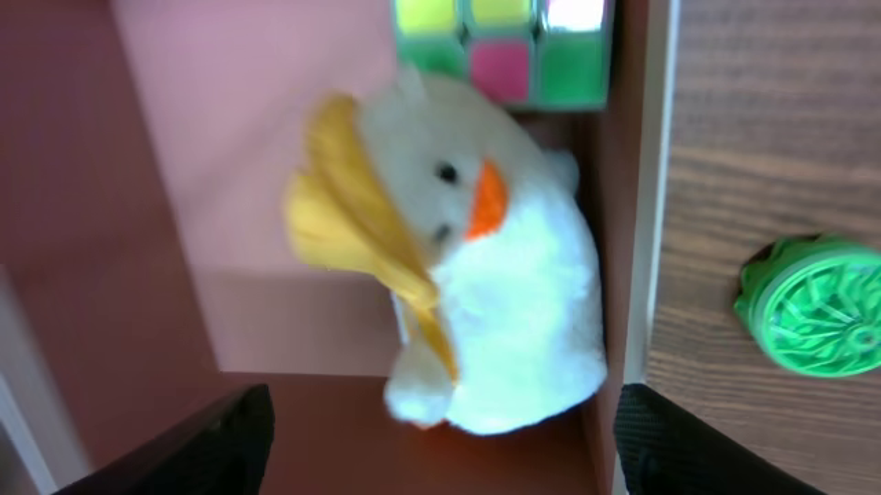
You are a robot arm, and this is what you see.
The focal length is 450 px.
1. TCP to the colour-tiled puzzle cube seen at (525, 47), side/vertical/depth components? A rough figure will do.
right by 2 centimeters; up by 7 centimeters; forward by 5 centimeters
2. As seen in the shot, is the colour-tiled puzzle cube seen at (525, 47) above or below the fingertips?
above
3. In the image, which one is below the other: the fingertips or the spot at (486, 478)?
the spot at (486, 478)
